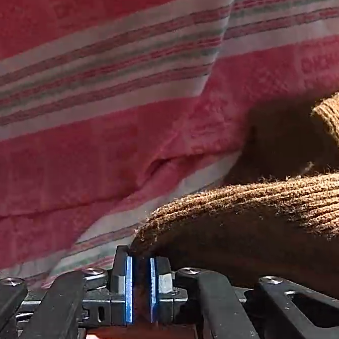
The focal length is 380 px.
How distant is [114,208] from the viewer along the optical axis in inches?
13.96

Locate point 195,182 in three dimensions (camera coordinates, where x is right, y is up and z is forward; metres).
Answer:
(0.023, -0.011, 0.332)

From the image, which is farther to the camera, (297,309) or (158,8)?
(158,8)

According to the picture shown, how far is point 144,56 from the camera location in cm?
28.5

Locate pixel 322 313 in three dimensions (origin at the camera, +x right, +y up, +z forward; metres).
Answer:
(0.038, -0.035, 0.083)

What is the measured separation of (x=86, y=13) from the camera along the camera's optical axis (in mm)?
269

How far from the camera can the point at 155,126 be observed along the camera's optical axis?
318 millimetres

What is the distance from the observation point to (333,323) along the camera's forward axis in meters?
0.080

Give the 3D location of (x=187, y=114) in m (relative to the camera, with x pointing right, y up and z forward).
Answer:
(0.015, 0.045, 0.306)

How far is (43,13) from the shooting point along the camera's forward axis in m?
0.268

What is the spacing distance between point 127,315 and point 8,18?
0.266 metres

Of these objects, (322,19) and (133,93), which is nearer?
(322,19)

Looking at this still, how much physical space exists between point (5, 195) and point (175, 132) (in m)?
0.203

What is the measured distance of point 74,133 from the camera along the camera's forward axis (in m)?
0.339

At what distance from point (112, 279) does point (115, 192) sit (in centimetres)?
24.7

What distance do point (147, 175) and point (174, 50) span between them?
4.66 inches

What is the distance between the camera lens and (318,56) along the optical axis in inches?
10.93

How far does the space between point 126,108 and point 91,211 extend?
0.364 ft

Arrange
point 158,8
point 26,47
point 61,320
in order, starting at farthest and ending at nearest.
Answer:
point 26,47
point 158,8
point 61,320

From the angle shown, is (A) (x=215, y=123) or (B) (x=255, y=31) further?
(A) (x=215, y=123)

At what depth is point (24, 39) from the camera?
28.5 centimetres

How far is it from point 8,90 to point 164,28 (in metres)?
0.157

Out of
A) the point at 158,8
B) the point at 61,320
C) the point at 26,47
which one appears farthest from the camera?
the point at 26,47
